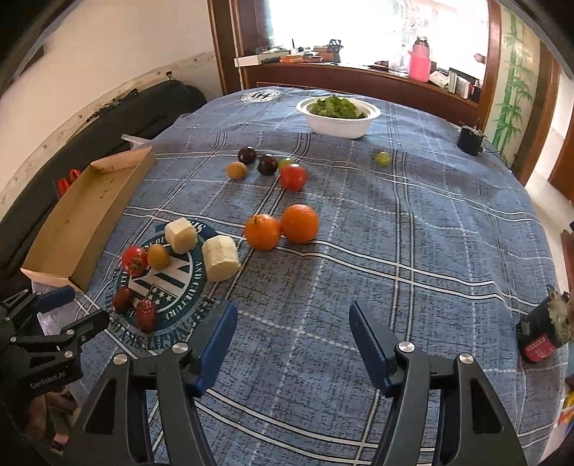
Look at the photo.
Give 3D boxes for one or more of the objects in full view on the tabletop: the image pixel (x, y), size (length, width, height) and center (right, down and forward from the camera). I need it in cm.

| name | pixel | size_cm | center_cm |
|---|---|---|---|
| red tomato | [146, 314] | [2.9, 2.2, 1.6] | [-12.6, 7.3, 16.1] |
| peeled banana piece | [220, 252] | [3.2, 3.0, 2.7] | [-5.8, 2.3, 19.0] |

